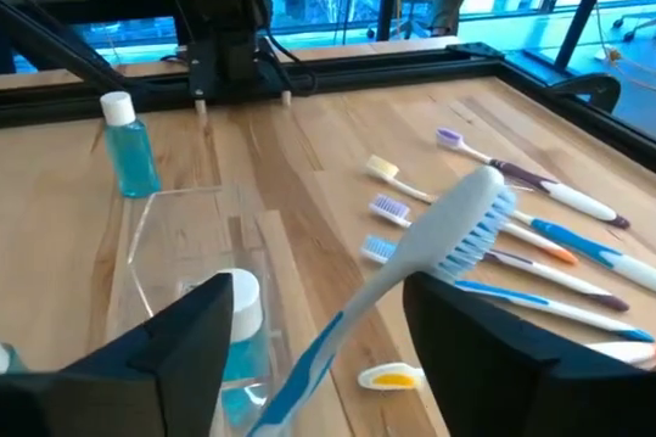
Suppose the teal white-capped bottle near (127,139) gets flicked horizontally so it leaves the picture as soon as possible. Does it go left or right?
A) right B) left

B

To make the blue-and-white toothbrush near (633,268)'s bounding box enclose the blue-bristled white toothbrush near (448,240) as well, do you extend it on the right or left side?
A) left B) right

A

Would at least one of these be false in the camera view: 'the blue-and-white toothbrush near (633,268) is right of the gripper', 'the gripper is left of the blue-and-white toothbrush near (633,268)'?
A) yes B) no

B

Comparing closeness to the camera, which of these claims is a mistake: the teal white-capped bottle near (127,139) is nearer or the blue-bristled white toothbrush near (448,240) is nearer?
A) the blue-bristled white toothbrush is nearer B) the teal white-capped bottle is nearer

B

